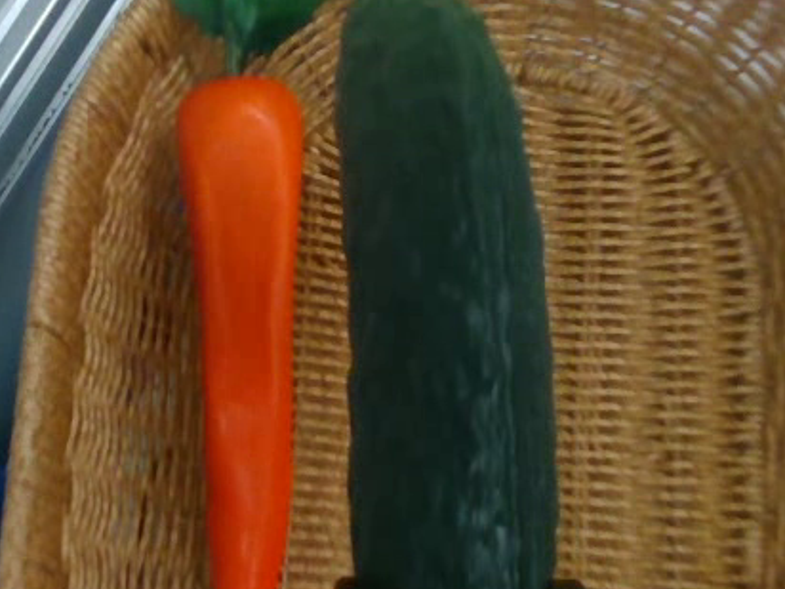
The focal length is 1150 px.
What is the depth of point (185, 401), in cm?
36.7
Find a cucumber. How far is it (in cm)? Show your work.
Pixel: (452, 359)
Edges: (350, 401), (550, 394)
Size in the image = √((550 − 350)² + (401 − 394)²) = 200 px
True size ≈ 2.9 cm
Distance from the camera = focal length × true size / size in the image = 1150 × 2.9 / 200 = 16.7 cm
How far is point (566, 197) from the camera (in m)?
0.389
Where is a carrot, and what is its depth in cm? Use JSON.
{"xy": [242, 321], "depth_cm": 34.5}
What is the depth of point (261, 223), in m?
0.345
